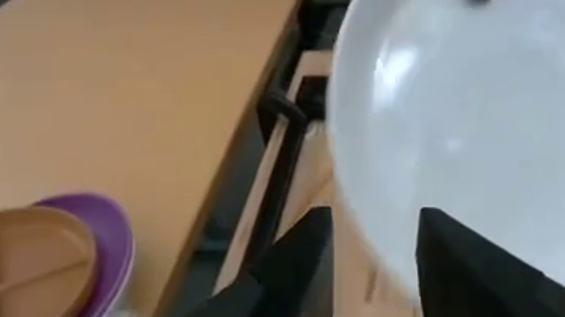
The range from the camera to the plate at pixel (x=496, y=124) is 271 mm.
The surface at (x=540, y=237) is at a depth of 257 mm.
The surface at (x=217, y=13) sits 1065 mm from the camera.
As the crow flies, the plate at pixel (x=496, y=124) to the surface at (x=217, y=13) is 881 mm.
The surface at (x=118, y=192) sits 658 mm from the camera.
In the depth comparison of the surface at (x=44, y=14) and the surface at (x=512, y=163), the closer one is the surface at (x=512, y=163).
